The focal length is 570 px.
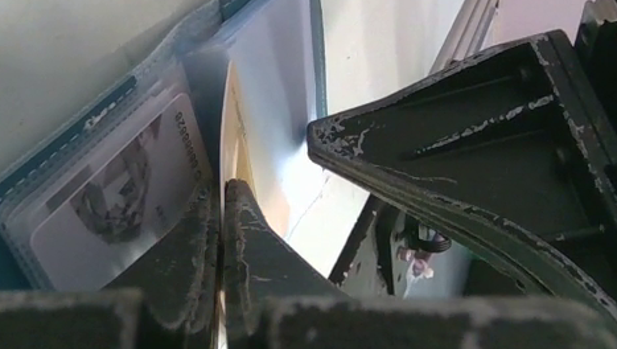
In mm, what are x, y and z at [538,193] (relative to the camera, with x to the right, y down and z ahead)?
(64, 5, 173)

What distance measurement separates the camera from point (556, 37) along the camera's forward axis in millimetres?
177

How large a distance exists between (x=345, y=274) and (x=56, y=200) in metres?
0.225

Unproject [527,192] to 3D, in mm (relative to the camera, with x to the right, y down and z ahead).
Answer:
(62, 5, 174)

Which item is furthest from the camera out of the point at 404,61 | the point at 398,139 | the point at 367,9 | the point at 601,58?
the point at 404,61

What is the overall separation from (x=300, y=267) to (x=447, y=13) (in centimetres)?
40.1

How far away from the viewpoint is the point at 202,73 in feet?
0.463

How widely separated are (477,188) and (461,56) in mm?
363

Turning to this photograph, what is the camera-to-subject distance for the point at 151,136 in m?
0.129

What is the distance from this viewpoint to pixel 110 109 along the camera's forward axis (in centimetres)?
12.0

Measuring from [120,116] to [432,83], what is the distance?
10.9cm

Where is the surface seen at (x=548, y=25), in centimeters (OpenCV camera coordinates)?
(26.6, -16.8, 66.3)

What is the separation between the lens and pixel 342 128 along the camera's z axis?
202 mm

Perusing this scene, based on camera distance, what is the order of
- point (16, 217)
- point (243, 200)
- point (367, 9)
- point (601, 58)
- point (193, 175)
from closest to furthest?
point (16, 217) < point (243, 200) < point (193, 175) < point (601, 58) < point (367, 9)

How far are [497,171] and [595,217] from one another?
0.028 m

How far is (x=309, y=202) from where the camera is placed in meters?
0.230

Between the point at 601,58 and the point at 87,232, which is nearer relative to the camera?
the point at 87,232

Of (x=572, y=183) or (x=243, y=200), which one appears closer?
(x=243, y=200)

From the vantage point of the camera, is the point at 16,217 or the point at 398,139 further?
the point at 398,139

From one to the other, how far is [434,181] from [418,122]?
22 mm

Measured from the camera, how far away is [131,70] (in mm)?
131

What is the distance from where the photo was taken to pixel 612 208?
154mm

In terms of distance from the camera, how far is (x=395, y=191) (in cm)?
18.8
